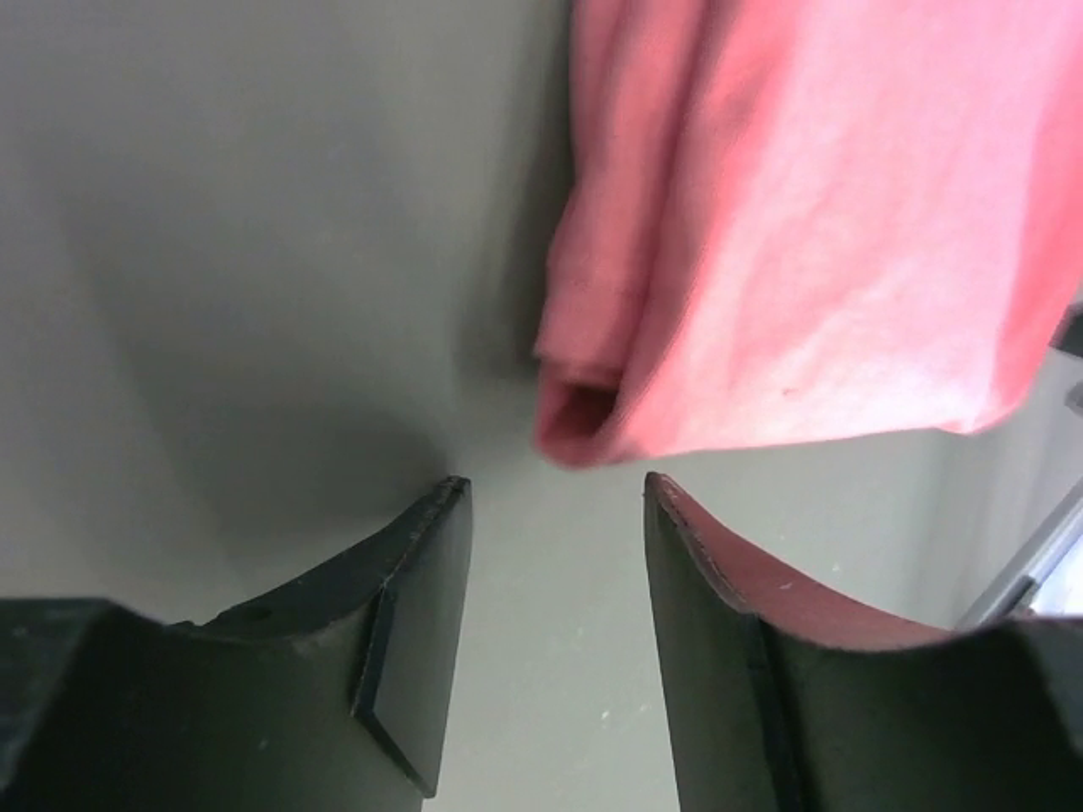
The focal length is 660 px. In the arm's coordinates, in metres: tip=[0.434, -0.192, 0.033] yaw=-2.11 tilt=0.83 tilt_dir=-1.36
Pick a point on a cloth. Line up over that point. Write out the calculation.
Cloth: pixel (818, 241)
Where the gripper would land: (500, 459)
Gap right in the picture ≈ 0.066 m
Gap up in the picture ≈ 0.052 m
Picture right, in the arm's axes = (cos(yaw), sin(yaw)) = (cos(-2.11), sin(-2.11)) = (-0.513, -0.858)
Picture up, in the arm's axes = (-sin(yaw), cos(yaw)) = (0.858, -0.513)
Move = gap right × picture right + gap up × picture up = 0.066 × (-0.513, -0.858) + 0.052 × (0.858, -0.513) = (0.011, -0.083) m
Target = tip + move = (0.434, -0.192) + (0.011, -0.083) = (0.445, -0.275) m
Length of the move = √(0.011² + (-0.083)²) = 0.084 m
Lined up before moving (within 0.02 m)? 0.084 ≥ 0.02, so no
